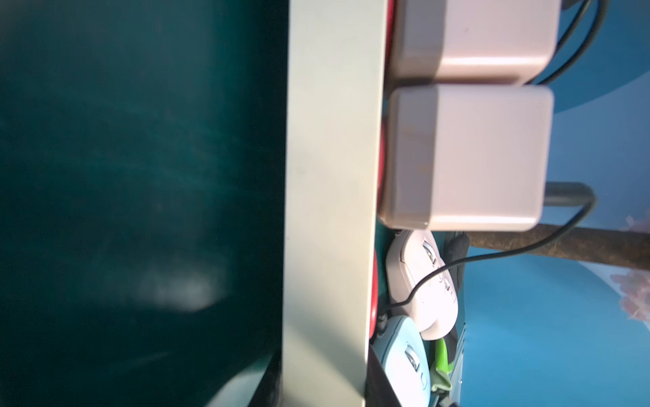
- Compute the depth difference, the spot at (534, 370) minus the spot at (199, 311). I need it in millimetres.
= 448
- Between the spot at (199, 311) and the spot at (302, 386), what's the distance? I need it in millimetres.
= 41
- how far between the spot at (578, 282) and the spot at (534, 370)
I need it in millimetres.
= 230
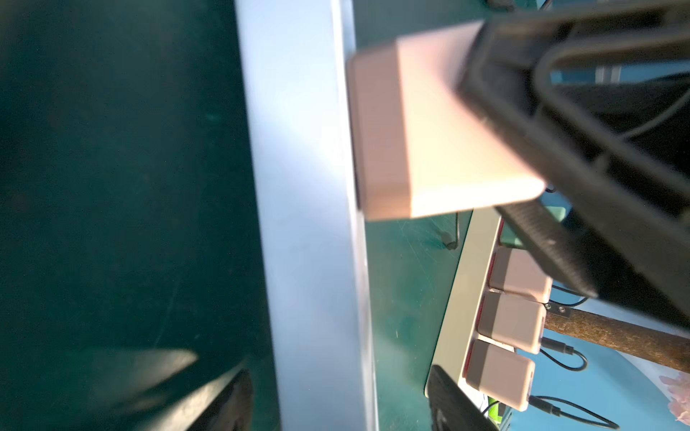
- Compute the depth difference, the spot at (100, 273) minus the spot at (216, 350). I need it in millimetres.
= -25
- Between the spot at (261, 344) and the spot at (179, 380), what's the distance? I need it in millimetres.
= 31
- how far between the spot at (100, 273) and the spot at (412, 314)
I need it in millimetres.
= 191
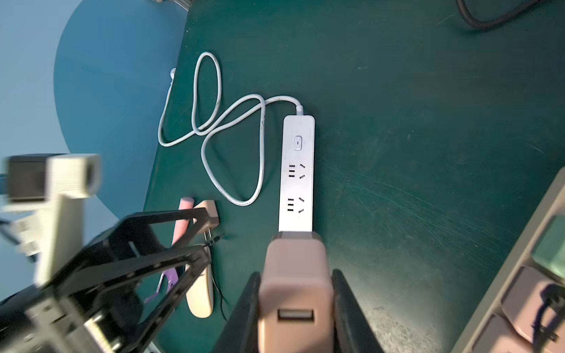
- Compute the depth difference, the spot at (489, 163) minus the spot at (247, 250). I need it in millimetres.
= -164
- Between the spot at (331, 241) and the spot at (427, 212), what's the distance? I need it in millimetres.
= 119
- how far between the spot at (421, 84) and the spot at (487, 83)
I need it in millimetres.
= 62
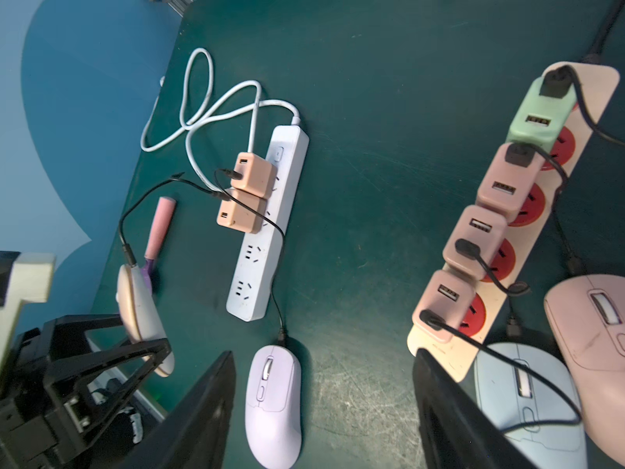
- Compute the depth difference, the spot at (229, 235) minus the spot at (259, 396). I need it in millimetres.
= 114
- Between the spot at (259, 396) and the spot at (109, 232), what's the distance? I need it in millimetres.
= 541
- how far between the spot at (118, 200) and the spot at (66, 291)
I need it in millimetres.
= 199
